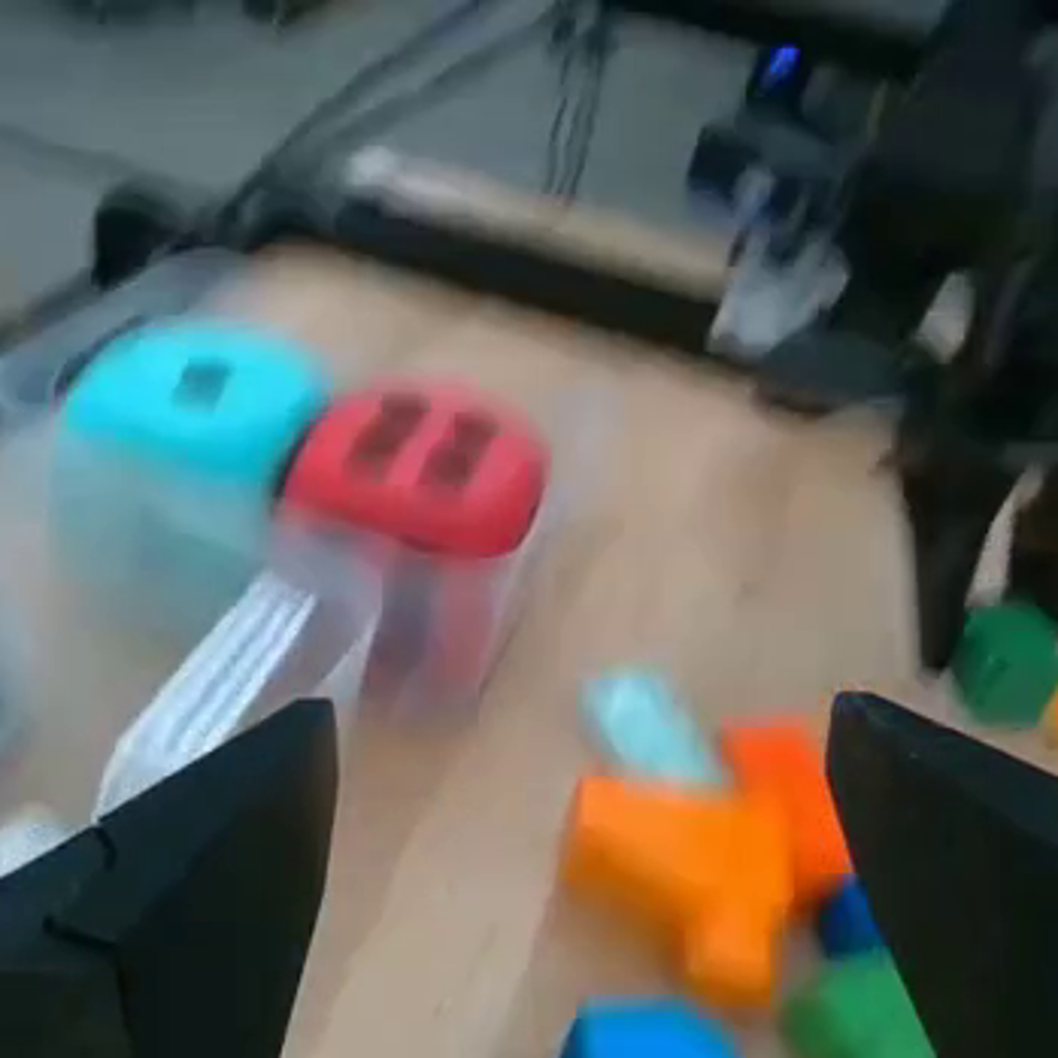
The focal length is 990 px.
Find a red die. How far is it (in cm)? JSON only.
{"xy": [422, 459], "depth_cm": 32.0}
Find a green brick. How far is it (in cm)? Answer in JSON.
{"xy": [1007, 665], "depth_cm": 31.3}
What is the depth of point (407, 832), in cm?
31.1
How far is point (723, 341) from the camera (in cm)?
56.4
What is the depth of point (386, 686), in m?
0.347
